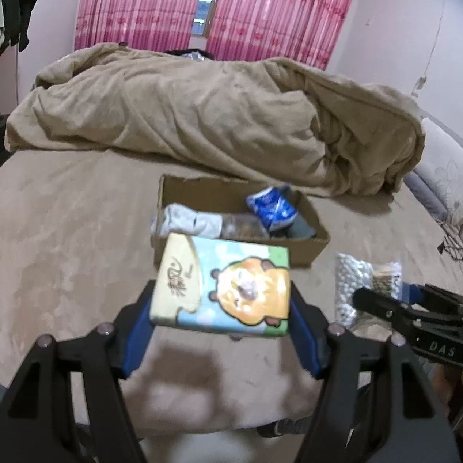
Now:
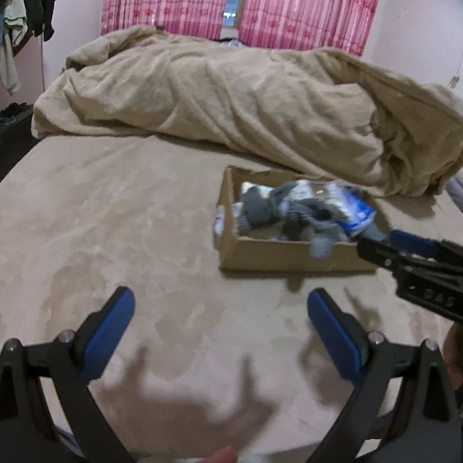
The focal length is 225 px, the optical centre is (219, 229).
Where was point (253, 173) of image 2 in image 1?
[185, 180]
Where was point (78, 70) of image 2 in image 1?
[45, 88]
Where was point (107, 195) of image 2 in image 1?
[66, 204]
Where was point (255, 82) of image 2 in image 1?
[199, 96]
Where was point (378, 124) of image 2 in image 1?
[321, 127]
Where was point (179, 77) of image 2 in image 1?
[131, 96]
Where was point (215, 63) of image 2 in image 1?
[164, 80]
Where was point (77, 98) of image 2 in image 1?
[44, 116]
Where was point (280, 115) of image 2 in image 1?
[220, 126]
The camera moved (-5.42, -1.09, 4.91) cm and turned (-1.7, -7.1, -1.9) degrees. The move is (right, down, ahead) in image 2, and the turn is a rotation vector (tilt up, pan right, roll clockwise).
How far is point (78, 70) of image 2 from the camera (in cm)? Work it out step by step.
In image 1: (45, 88)
Lens distortion: too large to triangulate
Depth by eye ≈ 36.9 cm
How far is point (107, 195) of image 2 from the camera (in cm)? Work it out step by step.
In image 1: (66, 204)
Lens distortion: too large to triangulate
Depth by eye ≈ 30.6 cm
